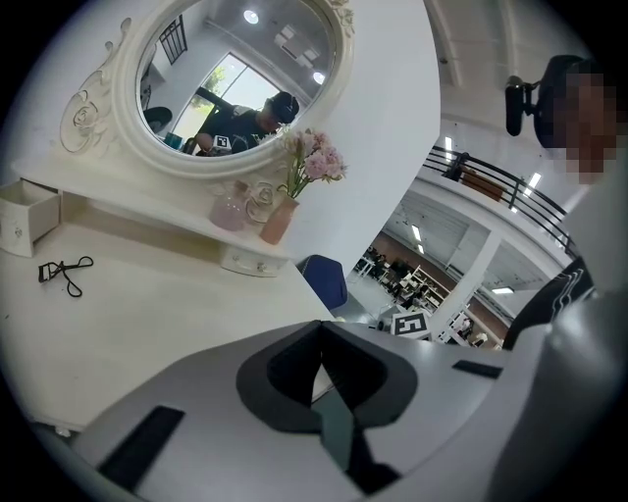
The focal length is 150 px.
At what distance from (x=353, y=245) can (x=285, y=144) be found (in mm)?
685

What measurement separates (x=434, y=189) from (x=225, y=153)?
10.312 feet

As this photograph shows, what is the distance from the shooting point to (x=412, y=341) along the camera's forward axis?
0.206 feet

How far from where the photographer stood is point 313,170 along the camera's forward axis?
0.244 metres

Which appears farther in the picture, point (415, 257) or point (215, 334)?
point (415, 257)

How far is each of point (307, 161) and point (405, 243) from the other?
4805 millimetres

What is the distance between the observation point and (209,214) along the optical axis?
0.951ft

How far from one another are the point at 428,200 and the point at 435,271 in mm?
2594

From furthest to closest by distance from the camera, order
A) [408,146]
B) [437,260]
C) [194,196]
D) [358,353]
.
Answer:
[437,260]
[408,146]
[194,196]
[358,353]

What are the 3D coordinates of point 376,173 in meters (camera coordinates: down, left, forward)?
(-0.361, -0.279, 0.613)

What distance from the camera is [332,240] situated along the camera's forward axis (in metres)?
0.715

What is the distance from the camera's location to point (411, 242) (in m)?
4.005

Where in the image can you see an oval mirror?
(231,82)

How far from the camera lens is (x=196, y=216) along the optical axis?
26.9 centimetres

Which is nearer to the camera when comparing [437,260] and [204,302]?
[204,302]

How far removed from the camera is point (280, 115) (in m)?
0.309

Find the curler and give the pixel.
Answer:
[63, 269]

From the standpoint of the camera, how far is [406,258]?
4208mm

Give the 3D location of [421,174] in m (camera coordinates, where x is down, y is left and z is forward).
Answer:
(-1.465, -2.007, 2.289)
